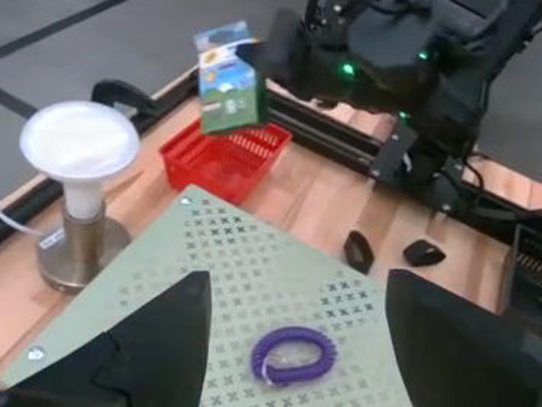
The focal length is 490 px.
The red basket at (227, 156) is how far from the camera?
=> It's 67.7cm away.
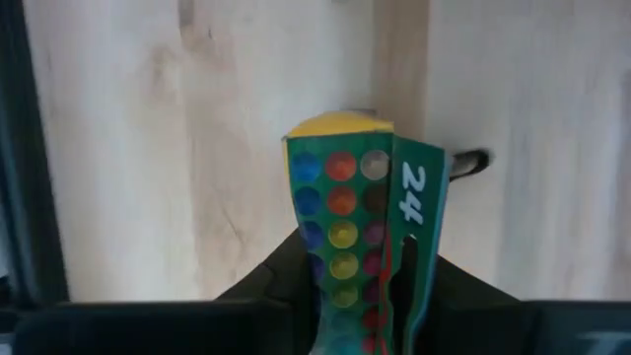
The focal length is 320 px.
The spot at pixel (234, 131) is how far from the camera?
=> It's 18.0cm away.
